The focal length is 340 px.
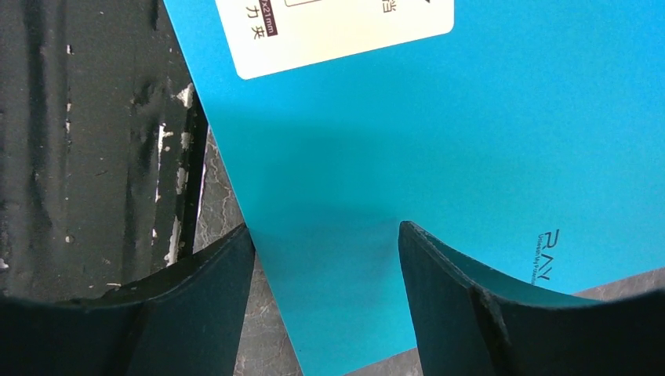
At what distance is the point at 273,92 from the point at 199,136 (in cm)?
3.5

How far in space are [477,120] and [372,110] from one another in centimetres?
4.8

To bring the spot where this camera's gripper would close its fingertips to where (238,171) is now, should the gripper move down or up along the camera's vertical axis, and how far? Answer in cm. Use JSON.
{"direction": "up", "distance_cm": 2.4}

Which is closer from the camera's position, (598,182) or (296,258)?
(296,258)

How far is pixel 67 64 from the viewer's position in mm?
108

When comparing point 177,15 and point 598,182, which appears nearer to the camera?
point 177,15

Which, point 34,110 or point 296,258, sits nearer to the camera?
point 34,110

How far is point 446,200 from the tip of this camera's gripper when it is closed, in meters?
0.056

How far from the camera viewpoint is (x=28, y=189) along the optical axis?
0.387ft

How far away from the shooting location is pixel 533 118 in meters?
0.149

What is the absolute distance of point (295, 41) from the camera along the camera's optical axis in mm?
113

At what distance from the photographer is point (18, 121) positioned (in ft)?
0.361

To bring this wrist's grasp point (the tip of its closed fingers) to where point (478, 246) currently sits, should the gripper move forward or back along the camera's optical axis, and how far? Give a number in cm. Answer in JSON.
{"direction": "forward", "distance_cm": 2.2}

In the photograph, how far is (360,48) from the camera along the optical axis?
119 millimetres

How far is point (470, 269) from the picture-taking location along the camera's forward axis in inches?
3.54

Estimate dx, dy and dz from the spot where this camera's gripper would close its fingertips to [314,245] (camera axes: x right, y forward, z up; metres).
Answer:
(-0.005, 0.000, -0.008)

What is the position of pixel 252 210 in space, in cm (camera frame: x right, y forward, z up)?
(-3.2, 13.7, -0.9)

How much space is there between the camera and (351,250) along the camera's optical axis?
155mm

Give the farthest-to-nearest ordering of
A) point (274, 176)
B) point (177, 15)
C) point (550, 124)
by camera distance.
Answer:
point (550, 124)
point (274, 176)
point (177, 15)

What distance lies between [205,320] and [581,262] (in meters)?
0.214

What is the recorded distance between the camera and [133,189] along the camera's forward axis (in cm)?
12.9

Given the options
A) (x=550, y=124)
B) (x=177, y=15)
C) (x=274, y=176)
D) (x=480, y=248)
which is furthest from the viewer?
(x=480, y=248)

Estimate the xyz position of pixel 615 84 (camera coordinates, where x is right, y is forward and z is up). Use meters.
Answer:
(0.128, 0.151, 0.047)

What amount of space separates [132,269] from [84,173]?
0.044m

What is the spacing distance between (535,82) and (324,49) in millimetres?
92

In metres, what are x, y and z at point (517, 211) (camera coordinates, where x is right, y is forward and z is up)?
(0.094, 0.169, -0.011)

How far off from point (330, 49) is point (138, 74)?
2.62 inches
